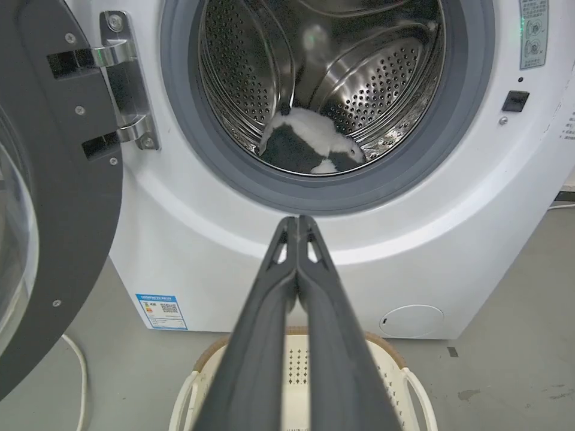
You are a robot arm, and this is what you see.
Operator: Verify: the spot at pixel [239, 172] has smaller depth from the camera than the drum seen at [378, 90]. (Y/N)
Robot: Y
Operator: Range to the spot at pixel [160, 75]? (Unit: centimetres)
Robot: 30.5cm
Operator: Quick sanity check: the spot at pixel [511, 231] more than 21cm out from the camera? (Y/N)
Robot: Y
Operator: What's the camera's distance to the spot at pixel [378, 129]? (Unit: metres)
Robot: 0.678m
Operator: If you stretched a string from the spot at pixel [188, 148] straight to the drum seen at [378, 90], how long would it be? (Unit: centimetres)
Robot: 47.8cm
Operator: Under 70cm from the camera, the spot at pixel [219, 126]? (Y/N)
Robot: Y
